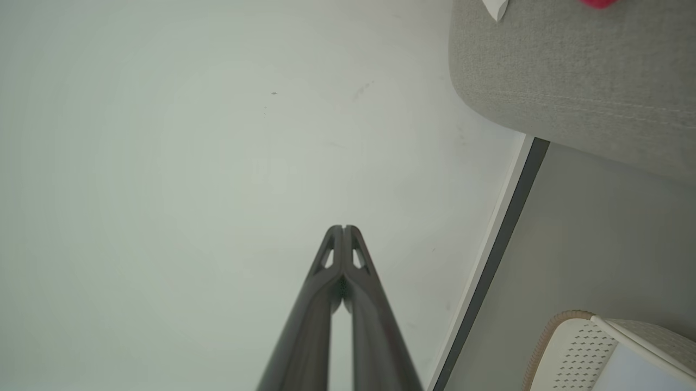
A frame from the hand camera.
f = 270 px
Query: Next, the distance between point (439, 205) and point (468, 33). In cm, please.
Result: 38.7 cm
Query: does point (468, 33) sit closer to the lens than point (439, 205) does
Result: yes
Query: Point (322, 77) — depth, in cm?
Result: 49.4 cm
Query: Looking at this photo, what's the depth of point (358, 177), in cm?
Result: 58.3 cm
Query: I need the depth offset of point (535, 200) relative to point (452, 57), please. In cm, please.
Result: 26.0 cm
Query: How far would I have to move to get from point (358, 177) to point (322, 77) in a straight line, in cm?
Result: 21.0 cm
